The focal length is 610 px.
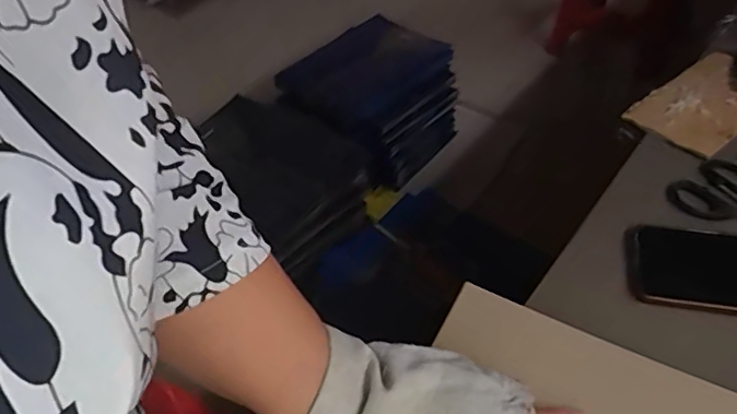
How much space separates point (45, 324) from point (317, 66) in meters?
1.90

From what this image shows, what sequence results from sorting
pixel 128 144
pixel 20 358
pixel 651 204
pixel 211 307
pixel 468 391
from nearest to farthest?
pixel 20 358, pixel 128 144, pixel 211 307, pixel 468 391, pixel 651 204

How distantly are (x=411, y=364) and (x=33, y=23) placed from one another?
0.863 feet

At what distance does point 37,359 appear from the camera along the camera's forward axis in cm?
15.6

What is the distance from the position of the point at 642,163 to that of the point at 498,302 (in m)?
0.24

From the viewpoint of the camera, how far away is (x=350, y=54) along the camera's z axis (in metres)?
1.98

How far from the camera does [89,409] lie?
0.539ft

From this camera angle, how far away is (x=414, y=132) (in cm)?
163.9

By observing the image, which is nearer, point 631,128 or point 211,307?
point 211,307

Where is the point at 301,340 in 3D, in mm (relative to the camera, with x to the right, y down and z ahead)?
(-36, 72, 328)

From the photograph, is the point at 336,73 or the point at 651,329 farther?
the point at 336,73

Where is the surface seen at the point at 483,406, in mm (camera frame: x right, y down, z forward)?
(68, 117, 352)

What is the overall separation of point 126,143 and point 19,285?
1.93 inches

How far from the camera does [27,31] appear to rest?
0.16 m

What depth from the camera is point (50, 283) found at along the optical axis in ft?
0.49

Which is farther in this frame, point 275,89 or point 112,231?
point 275,89

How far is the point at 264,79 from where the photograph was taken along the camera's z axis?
1.97 meters

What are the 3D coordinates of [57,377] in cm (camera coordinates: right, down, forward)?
(-8.1, 4.4, 15.9)

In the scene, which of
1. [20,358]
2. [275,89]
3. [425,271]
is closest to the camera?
[20,358]

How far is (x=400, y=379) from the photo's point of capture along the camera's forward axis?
33.7 cm

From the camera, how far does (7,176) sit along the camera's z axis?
0.458ft

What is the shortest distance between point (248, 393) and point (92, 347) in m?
0.17

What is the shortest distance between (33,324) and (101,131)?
54 millimetres
